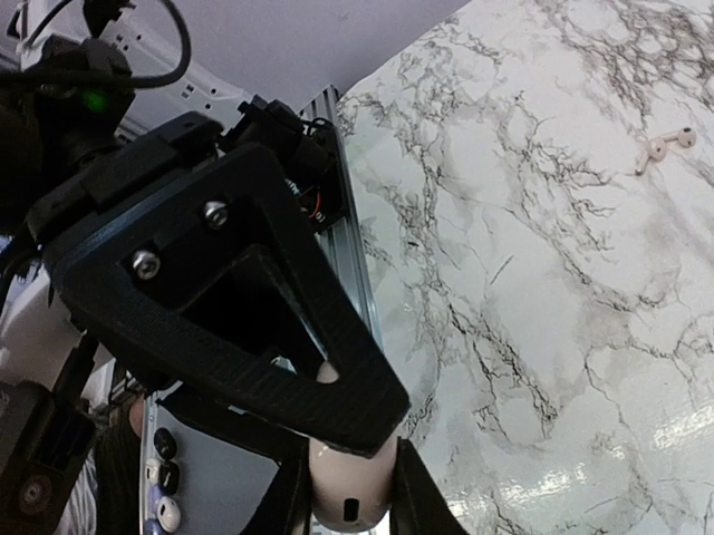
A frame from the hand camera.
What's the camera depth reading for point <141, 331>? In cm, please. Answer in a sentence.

In camera coordinates, point <141, 331> has a depth of 7.0cm.

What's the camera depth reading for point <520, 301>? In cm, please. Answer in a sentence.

In camera coordinates, point <520, 301> has a depth of 26.2cm.

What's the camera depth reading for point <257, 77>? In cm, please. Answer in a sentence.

In camera coordinates, point <257, 77> has a depth of 62.1cm.

